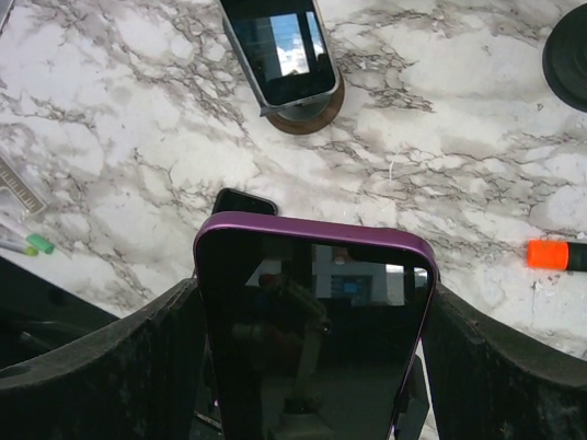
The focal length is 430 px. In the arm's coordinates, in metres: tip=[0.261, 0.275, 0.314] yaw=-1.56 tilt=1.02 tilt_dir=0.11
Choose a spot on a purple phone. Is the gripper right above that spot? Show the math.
Purple phone: pixel (315, 304)
Going straight down, the gripper lands at: (312, 290)
Error right in the image ≈ 0.005 m
Error up in the image ≈ -0.005 m
Image right, in the arm's axes = (cos(yaw), sin(yaw)) = (cos(-1.56), sin(-1.56)) = (0.011, -1.000)
Image up, in the arm's axes = (-sin(yaw), cos(yaw)) = (1.000, 0.011)
Move = error right × image right + error up × image up = 0.005 × (0.011, -1.000) + (-0.005) × (1.000, 0.011) = (-0.005, -0.005) m
Target = tip + move = (0.261, 0.275) + (-0.005, -0.005) = (0.256, 0.270) m
Length of the move = √((-0.005)² + (-0.005)²) = 0.007 m
Lined up (within 0.02 m)? 0.007 < 0.02, so yes
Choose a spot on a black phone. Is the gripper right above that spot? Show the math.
Black phone: pixel (268, 7)
Going straight down, the gripper lands at: (312, 290)
Error right in the image ≈ -0.067 m
Error up in the image ≈ 0.226 m
Image right, in the arm's axes = (cos(yaw), sin(yaw)) = (cos(-1.56), sin(-1.56)) = (0.011, -1.000)
Image up, in the arm's axes = (-sin(yaw), cos(yaw)) = (1.000, 0.011)
Move = error right × image right + error up × image up = -0.067 × (0.011, -1.000) + 0.226 × (1.000, 0.011) = (0.225, 0.069) m
Target = tip + move = (0.261, 0.275) + (0.225, 0.069) = (0.486, 0.344) m
Length of the move = √(0.225² + 0.069²) = 0.235 m
Lined up (within 0.02 m)? 0.235 ≥ 0.02, so no
